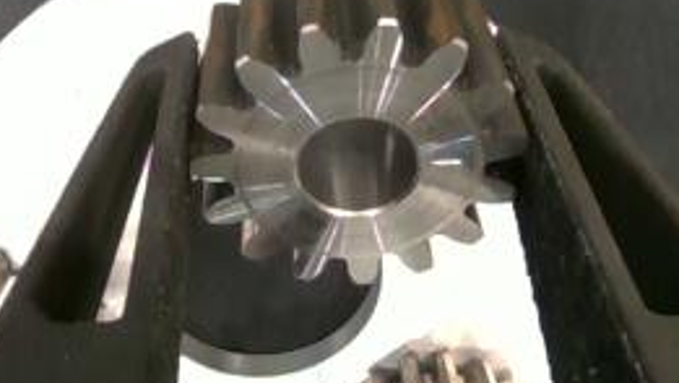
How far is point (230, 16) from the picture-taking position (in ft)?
0.371

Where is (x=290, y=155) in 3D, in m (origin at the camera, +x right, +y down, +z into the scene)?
(-0.006, -0.005, 0.104)

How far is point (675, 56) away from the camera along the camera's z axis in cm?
16.5

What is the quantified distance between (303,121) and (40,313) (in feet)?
0.129

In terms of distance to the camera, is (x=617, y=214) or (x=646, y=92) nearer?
(x=617, y=214)

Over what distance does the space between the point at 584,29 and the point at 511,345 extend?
67 millimetres

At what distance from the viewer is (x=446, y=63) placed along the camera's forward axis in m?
0.099

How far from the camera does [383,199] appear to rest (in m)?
0.108

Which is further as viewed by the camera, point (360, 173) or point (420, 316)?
point (420, 316)

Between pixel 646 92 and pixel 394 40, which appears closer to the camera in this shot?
pixel 394 40

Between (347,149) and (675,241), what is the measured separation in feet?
0.127

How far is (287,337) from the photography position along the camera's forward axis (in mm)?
187

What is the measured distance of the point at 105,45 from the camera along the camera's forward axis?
152mm

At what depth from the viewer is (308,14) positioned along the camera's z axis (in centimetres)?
9.8

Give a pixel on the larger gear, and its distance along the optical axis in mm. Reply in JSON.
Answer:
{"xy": [347, 162], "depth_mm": 107}

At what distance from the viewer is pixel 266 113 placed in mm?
102

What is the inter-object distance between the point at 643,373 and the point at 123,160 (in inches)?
2.21

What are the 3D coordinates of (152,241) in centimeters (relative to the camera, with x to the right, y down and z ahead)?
(-1.9, 0.5, 8.3)
